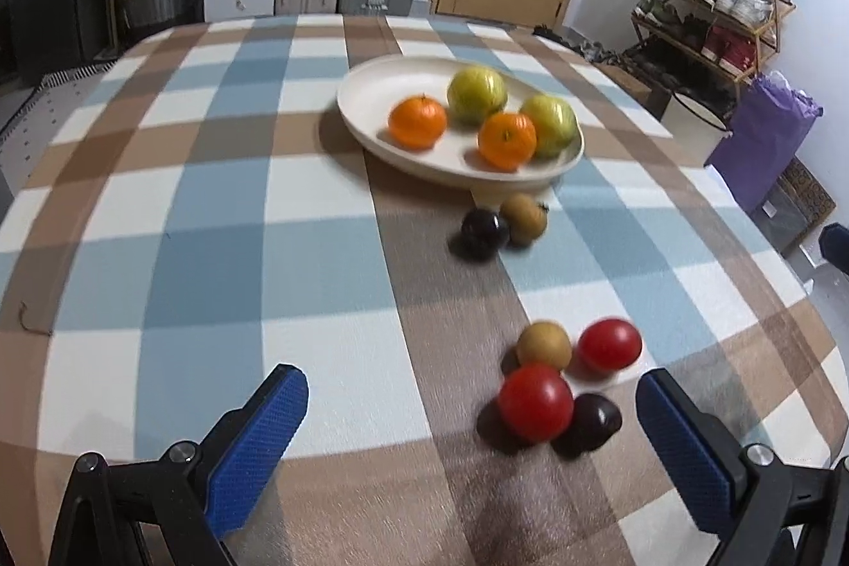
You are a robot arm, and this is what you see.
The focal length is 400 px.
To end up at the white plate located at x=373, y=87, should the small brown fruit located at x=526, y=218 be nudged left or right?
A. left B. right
A.
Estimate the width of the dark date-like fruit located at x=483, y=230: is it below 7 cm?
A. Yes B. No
A.
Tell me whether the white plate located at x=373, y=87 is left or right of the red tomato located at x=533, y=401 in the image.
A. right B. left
B.
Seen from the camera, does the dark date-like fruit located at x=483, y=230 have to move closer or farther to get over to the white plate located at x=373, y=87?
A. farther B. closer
A.
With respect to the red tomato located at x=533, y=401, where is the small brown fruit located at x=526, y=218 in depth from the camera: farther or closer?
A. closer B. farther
B.
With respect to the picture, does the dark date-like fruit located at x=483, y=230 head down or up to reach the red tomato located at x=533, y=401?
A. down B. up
A.
